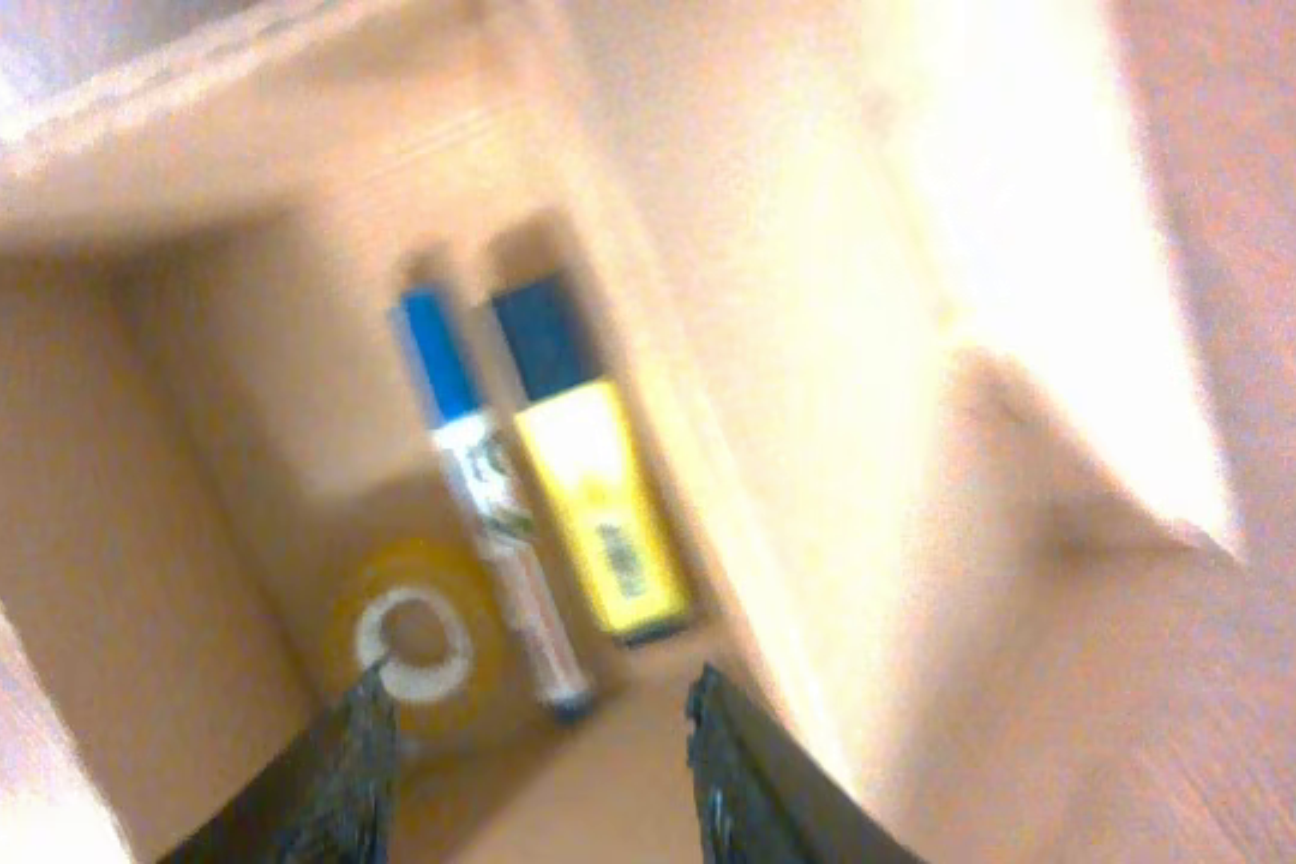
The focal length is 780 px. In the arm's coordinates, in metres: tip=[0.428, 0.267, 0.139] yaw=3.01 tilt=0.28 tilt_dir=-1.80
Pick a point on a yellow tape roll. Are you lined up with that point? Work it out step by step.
Yellow tape roll: at (423, 584)
Spot straight below the gripper: (536, 472)
Gap right in the image ≈ -0.034 m
Gap up in the image ≈ -0.033 m
Image right, in the arm's axes = (cos(yaw), sin(yaw)) = (cos(3.01), sin(3.01)) = (-0.991, 0.131)
Image up, in the arm's axes = (-sin(yaw), cos(yaw)) = (-0.131, -0.991)
Move = gap right × image right + gap up × image up = -0.034 × (-0.991, 0.131) + (-0.033) × (-0.131, -0.991) = (0.038, 0.028) m
Goal = tip + move = (0.428, 0.267) + (0.038, 0.028) = (0.466, 0.295) m
Distance to move = √(0.038² + 0.028²) = 0.047 m
Lined up (within 0.02 m)? 0.047 ≥ 0.02, so no
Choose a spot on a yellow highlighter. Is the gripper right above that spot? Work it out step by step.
Yellow highlighter: at (572, 423)
Spot straight below the gripper: (536, 472)
Gap right in the image ≈ 0.010 m
Gap up in the image ≈ 0.016 m
Image right, in the arm's axes = (cos(yaw), sin(yaw)) = (cos(3.01), sin(3.01)) = (-0.991, 0.131)
Image up, in the arm's axes = (-sin(yaw), cos(yaw)) = (-0.131, -0.991)
Move = gap right × image right + gap up × image up = 0.010 × (-0.991, 0.131) + 0.016 × (-0.131, -0.991) = (-0.012, -0.015) m
Goal = tip + move = (0.428, 0.267) + (-0.012, -0.015) = (0.416, 0.252) m
Distance to move = √((-0.012)² + (-0.015)²) = 0.019 m
Lined up (within 0.02 m)? 0.019 < 0.02, so yes
